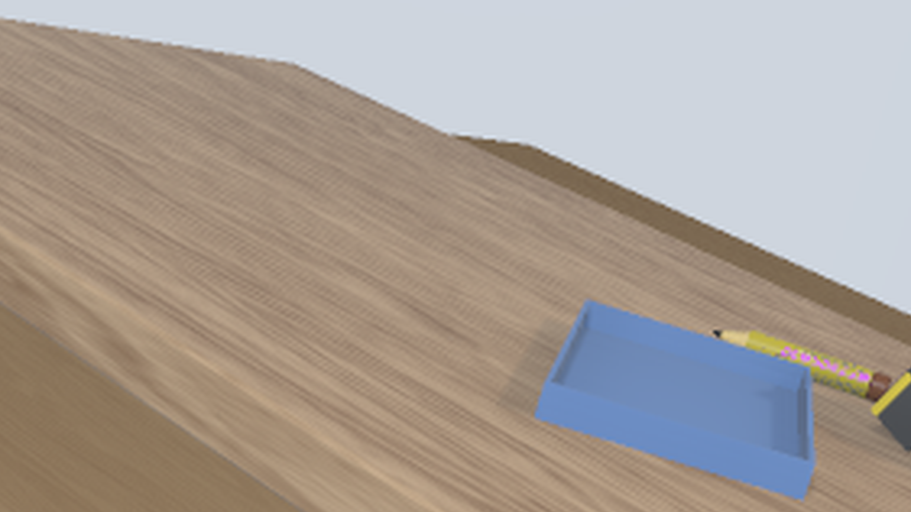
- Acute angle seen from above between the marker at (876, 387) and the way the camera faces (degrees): 75
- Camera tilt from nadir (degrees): 78
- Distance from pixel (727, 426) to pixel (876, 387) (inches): 6
